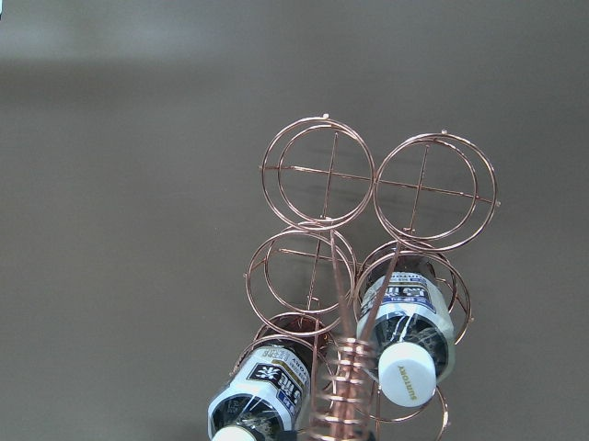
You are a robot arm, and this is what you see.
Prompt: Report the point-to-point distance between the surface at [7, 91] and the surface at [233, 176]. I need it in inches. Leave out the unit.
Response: 11.1

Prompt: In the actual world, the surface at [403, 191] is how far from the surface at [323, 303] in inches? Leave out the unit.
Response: 5.7

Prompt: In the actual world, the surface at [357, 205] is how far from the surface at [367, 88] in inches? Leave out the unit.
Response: 4.8

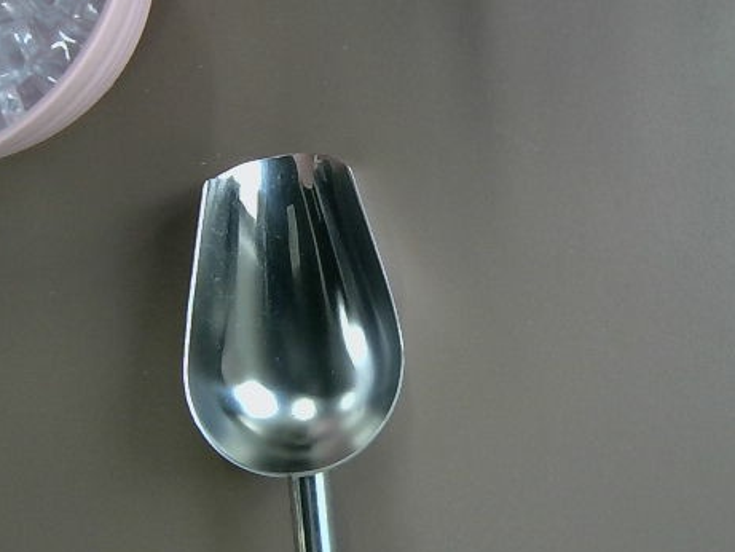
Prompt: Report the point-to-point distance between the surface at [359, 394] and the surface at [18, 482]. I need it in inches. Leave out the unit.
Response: 7.3

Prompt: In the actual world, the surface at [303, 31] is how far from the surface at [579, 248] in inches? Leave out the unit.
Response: 6.7

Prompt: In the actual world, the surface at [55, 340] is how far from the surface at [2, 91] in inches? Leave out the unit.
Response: 5.2

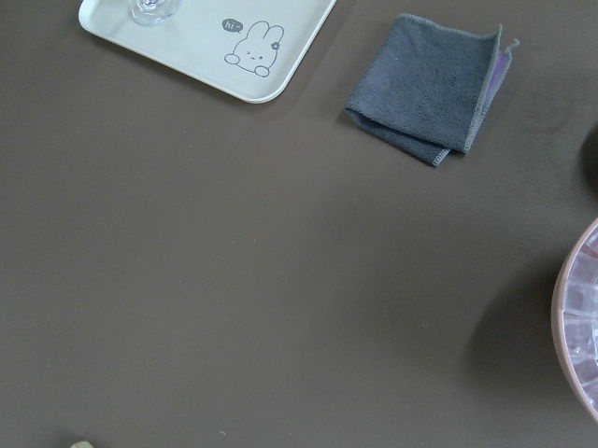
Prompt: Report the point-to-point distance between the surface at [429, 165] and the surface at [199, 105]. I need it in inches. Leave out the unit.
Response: 10.2

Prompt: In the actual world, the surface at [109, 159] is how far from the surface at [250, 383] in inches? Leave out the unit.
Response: 11.7

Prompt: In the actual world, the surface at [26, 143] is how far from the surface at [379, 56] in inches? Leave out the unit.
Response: 17.0

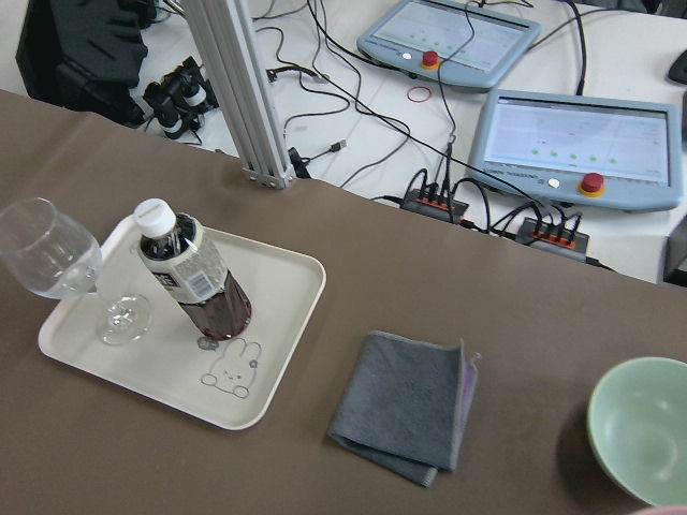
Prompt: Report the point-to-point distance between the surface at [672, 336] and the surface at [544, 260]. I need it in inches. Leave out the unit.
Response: 5.9

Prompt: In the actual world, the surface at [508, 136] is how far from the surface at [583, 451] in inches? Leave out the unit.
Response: 19.8

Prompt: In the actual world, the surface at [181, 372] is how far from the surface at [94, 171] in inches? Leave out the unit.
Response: 15.0

